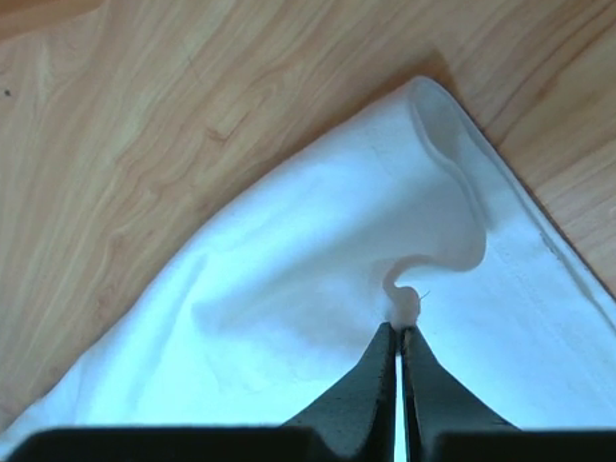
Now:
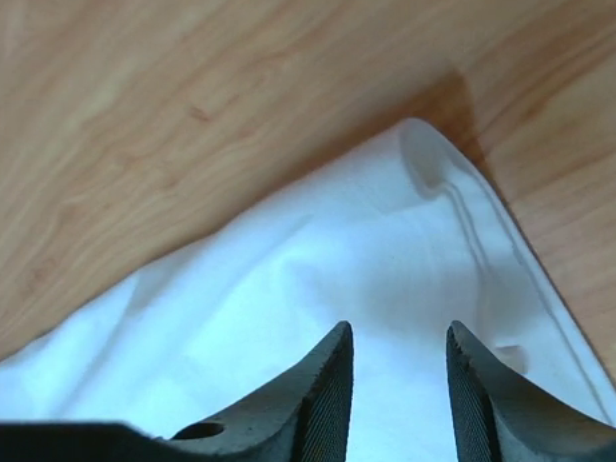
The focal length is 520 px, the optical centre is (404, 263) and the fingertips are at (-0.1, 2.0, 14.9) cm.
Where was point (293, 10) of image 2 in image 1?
[287, 19]
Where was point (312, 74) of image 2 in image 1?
[315, 81]
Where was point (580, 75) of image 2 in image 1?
[592, 43]
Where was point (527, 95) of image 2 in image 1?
[536, 73]
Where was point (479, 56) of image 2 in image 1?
[479, 40]
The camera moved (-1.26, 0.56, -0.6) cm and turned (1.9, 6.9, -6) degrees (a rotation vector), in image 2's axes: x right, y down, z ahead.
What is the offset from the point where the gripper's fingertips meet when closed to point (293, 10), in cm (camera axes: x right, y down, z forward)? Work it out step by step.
Same point in image 1: (287, 19)
Lens distortion: small
Corrected for the turn = (287, 19) rotated by (-1.9, -6.9, 6) degrees = (248, 18)
Disparity in x = 248 - 293 = -45 px
Pixels from centre = 248 - 404 = -156 px
Depth = (focal length * move right - pixels from centre * move ahead) / disparity = (520 * (-1.26) - (-156) * (-0.6)) / (-45) = (-655.2 - 93.6) / (-45) = -748.8 / (-45) = 16.6 cm
Right of the camera = (x - centre x) * depth / focal length = (293 - 404) * 16.6 / 520 = -3.5 cm
Down from the camera = (y - centre y) * depth / focal length = (10 - 263) * 16.6 / 520 = -8.1 cm
Offset = (right, down, depth) - fingertips = (-3.5, -8.1, 16.6) - (-0.1, 2.0, 14.9) = (-3.4, -10.1, 1.7) cm
Between the fingers? no
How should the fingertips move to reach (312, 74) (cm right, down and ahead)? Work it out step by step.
Same point in image 1: (315, 81)
Lens distortion: small
Corrected for the turn = (315, 81) rotated by (-1.9, -6.9, 6) degrees = (270, 84)
Disparity in x = 270 - 312 = -42 px
Pixels from centre = 270 - 404 = -134 px
Depth = (focal length * move right - pixels from centre * move ahead) / disparity = (520 * (-1.26) - (-134) * (-0.6)) / (-42) = (-655.2 - 80.4) / (-42) = -735.6 / (-42) = 17.5 cm
Right of the camera = (x - centre x) * depth / focal length = (312 - 404) * 17.5 / 520 = -3.1 cm
Down from the camera = (y - centre y) * depth / focal length = (74 - 263) * 17.5 / 520 = -6.4 cm
Offset = (right, down, depth) - fingertips = (-3.1, -6.4, 17.5) - (-0.1, 2.0, 14.9) = (-3.0, -8.4, 2.6) cm
Between the fingers? no
